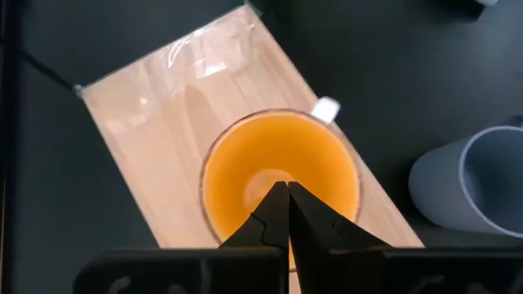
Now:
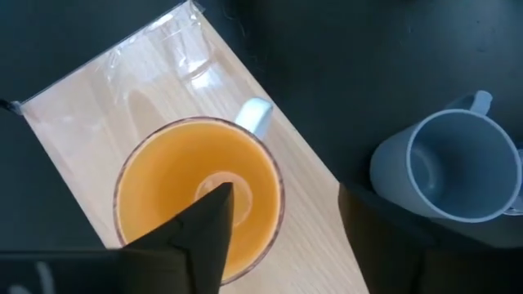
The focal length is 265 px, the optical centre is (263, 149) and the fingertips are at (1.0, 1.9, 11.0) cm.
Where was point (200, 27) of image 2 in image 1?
[256, 30]
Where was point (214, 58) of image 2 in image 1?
[266, 59]
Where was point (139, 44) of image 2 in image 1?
[197, 41]
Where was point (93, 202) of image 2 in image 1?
[144, 191]
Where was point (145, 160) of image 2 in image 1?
[227, 145]
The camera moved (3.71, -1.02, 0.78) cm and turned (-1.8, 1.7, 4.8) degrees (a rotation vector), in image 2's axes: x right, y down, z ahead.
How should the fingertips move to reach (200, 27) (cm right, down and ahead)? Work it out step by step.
In image 1: (256, 30)
Lens distortion: small
Without the rotation = (256, 30) rotated by (1.8, -1.7, -4.8) degrees = (238, 21)
Disparity in x = 238 - 200 = 38 px
Pixels from centre = 238 - 263 = -25 px
Depth = (focal length × move right - pixels from centre × move ahead) / disparity = (265 × 3.71 - (-25) × 0.78) / 38 = (983.15 - (-19.5)) / 38 = 1002.65 / 38 = 26.4 cm
Right of the camera = (x - centre x) × depth / focal length = (200 - 263) × 26.4 / 265 = -6.3 cm
Down from the camera = (y - centre y) × depth / focal length = (27 - 149) × 26.4 / 265 = -12.2 cm
From the fingertips = (right, down, depth) - fingertips = (-6.3, -12.2, 26.4) - (1.0, 1.9, 11.0) = (-7.3, -14.1, 15.4) cm
Between the fingers? no
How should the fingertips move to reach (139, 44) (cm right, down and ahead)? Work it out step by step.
In image 1: (197, 41)
Lens distortion: small
Without the rotation = (197, 41) rotated by (1.8, -1.7, -4.8) degrees = (178, 37)
Disparity in x = 178 - 139 = 39 px
Pixels from centre = 178 - 263 = -85 px
Depth = (focal length × move right - pixels from centre × move ahead) / disparity = (265 × 3.71 - (-85) × 0.78) / 39 = (983.15 - (-66.3)) / 39 = 1049.45 / 39 = 26.9 cm
Right of the camera ≈ -12.7 cm
Down from the camera ≈ -10.8 cm
From the fingertips = (right, down, depth) - fingertips = (-12.7, -10.8, 26.9) - (1.0, 1.9, 11.0) = (-13.7, -12.7, 15.9) cm
Between the fingers? no
